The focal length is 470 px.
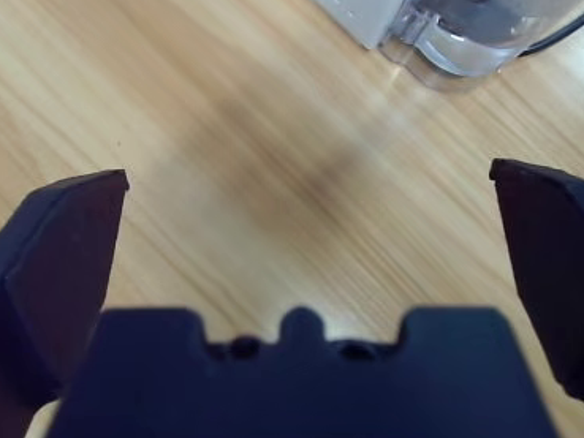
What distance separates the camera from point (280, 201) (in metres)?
0.28

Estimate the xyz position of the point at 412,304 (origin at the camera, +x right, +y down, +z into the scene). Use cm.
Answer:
(7.1, 5.1, 28.0)

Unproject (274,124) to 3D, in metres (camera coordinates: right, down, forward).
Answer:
(-0.011, -0.059, 0.288)

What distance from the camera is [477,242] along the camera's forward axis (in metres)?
0.29

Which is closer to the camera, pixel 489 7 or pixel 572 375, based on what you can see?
pixel 572 375

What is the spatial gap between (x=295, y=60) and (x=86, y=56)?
0.420 ft

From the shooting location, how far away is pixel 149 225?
27.4cm

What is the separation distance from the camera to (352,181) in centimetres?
28.8

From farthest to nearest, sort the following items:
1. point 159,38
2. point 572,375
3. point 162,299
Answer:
point 159,38
point 162,299
point 572,375

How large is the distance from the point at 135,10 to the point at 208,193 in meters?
0.13

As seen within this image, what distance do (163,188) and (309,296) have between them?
0.11m

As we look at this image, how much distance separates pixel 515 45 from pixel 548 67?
84 mm

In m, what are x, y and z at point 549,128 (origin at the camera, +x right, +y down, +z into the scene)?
(0.169, -0.059, 0.302)

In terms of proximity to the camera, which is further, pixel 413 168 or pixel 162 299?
pixel 413 168

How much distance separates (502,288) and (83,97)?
279mm

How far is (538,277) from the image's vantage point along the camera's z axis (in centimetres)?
9.7

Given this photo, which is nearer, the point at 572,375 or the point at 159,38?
the point at 572,375

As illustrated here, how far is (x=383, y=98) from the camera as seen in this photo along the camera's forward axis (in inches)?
11.67

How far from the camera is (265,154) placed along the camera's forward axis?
11.24 inches

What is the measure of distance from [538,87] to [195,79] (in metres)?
0.22

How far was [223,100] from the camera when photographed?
288 mm

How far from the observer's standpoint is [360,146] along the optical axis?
291mm

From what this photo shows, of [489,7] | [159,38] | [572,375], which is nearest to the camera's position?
[572,375]
